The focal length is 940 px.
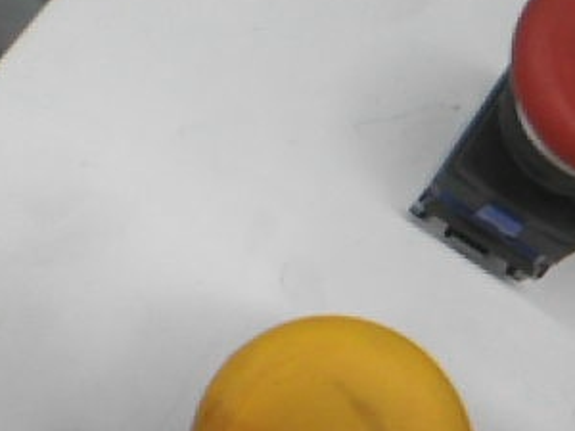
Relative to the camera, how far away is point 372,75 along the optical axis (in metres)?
0.215

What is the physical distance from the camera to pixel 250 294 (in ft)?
0.658

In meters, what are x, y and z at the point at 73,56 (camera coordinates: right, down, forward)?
(-0.048, -0.035, 0.211)

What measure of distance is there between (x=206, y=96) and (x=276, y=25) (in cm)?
2.4

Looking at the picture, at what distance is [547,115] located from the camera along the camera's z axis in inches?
5.32

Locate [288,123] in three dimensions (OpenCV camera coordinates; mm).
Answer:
(0, -21, 211)

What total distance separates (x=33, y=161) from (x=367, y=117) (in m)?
0.074

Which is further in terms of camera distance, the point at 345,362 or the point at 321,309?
the point at 321,309

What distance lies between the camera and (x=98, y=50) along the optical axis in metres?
0.212

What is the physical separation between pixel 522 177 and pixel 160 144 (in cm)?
8.1

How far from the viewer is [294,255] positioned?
203 millimetres

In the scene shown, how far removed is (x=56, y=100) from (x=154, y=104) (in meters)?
0.021

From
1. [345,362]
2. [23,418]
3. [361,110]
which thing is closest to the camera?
[345,362]

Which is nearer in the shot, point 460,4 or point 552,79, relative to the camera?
point 552,79

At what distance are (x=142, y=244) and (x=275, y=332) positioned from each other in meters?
0.080

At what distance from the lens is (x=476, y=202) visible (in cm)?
17.7

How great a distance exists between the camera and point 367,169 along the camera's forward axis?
209mm

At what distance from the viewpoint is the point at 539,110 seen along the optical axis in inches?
5.35

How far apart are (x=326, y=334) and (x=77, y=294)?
0.284 feet

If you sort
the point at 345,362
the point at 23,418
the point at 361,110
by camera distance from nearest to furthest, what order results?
the point at 345,362
the point at 23,418
the point at 361,110

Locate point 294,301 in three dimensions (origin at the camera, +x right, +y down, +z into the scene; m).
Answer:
(0.001, 0.019, 0.201)

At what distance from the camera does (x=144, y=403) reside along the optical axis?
0.636 ft
